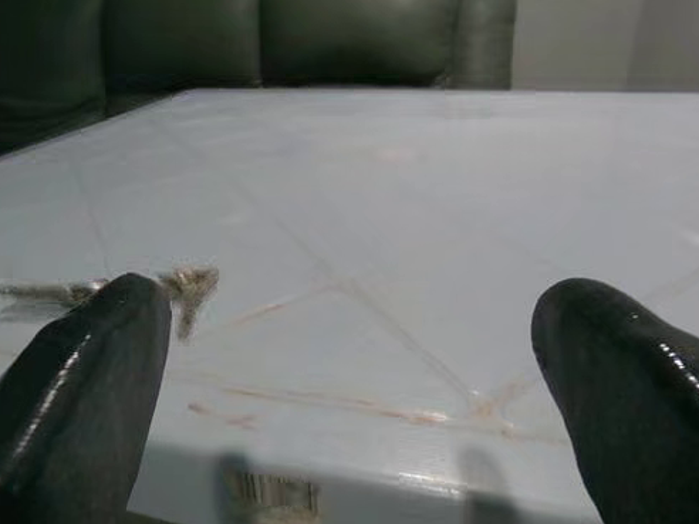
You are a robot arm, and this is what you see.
Question: Please estimate how far point column 138, row 347 lies from point column 209, row 254. [centimetres] Roughly is fine.
Answer: 25

Question: Would you say point column 326, row 171 is behind point column 441, row 489, depth-wise, from the camera's view?
Answer: yes

Question: For this photo, is point column 209, row 254 or point column 233, row 168 closer to the camera?
Answer: point column 209, row 254

Question: How far is point column 94, row 516 from point column 81, row 190 in centimetres? Roughly is fine.
Answer: 43

